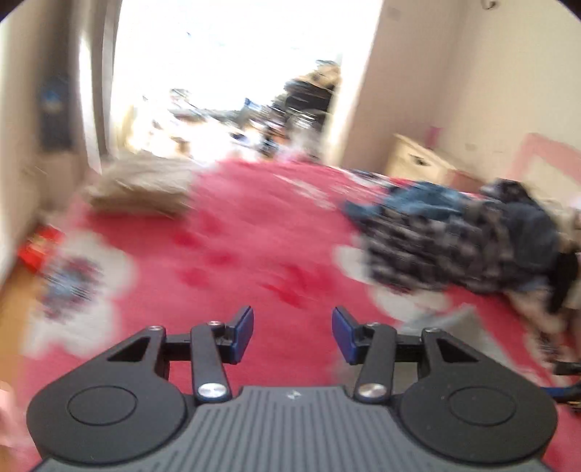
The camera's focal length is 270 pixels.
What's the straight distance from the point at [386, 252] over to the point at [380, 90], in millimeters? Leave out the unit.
1599
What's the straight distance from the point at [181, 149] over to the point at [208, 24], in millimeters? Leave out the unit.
1584
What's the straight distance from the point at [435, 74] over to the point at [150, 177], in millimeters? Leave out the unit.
2138
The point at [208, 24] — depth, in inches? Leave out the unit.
81.3
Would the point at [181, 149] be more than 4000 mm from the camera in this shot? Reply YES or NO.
NO.
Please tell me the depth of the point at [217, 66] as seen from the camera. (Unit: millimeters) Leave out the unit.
2428
